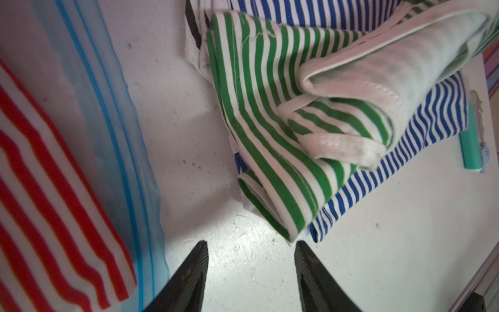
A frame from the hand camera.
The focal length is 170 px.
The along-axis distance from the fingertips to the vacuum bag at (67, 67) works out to 0.05 m.
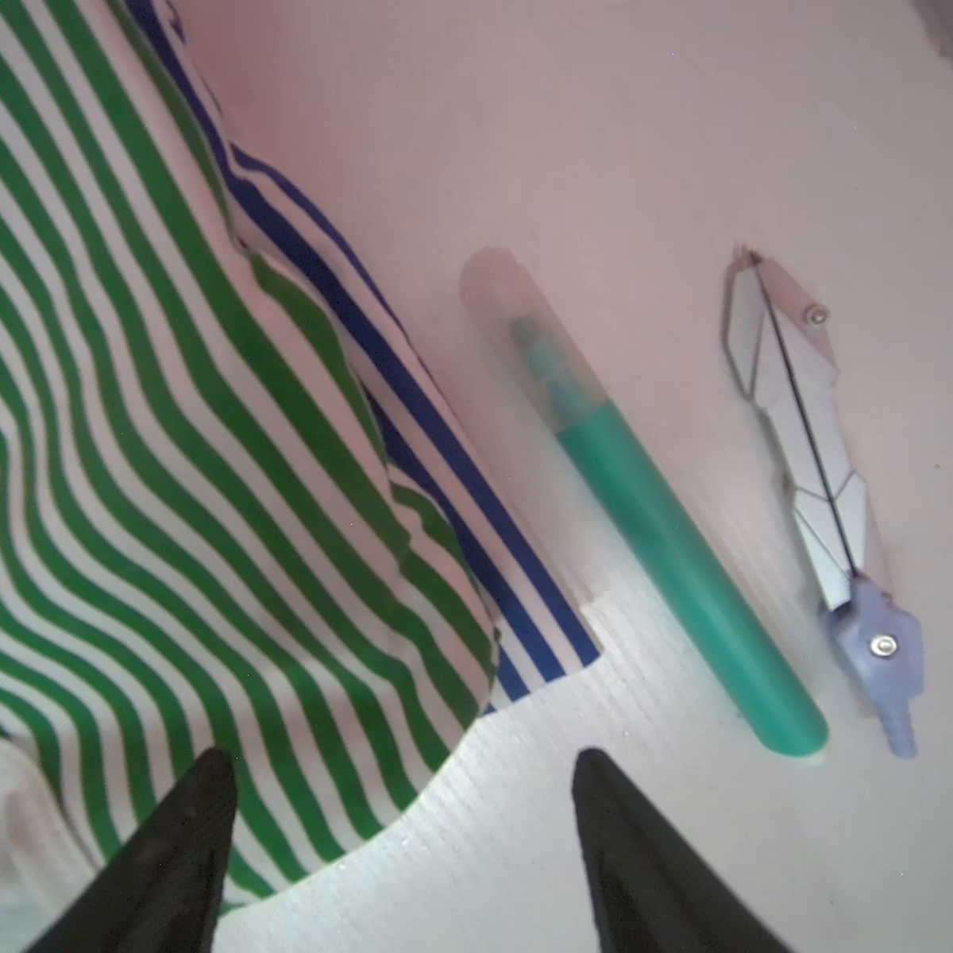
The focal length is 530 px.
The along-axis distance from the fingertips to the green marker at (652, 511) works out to 0.05 m.
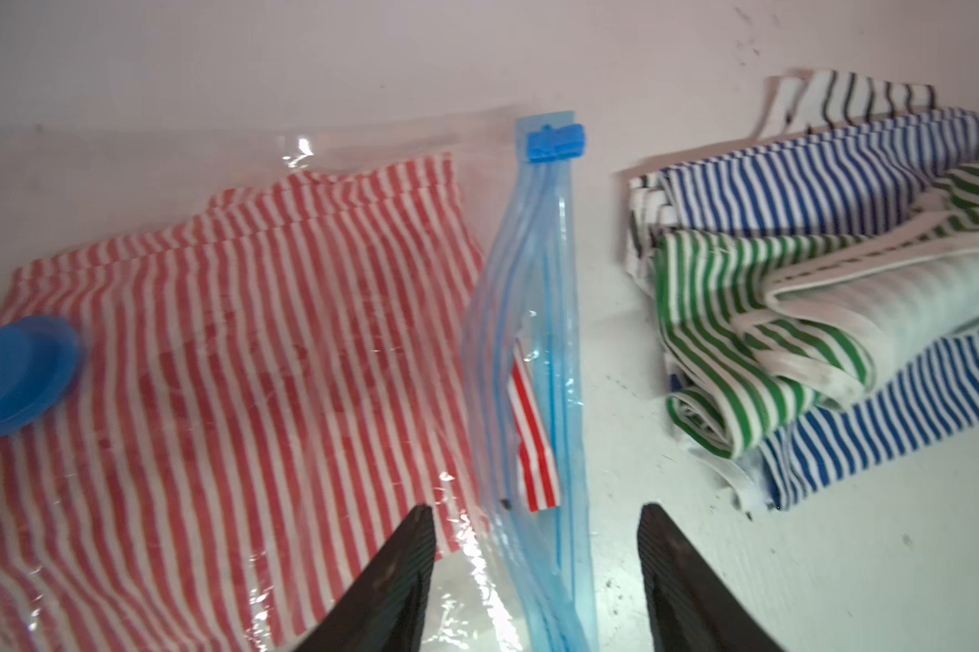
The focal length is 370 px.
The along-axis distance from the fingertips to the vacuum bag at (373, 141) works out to 0.20 m.
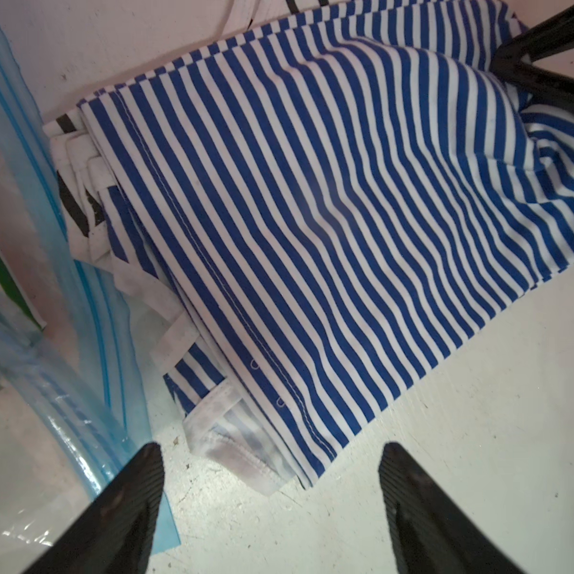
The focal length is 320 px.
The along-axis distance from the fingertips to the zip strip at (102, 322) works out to 0.07 m.
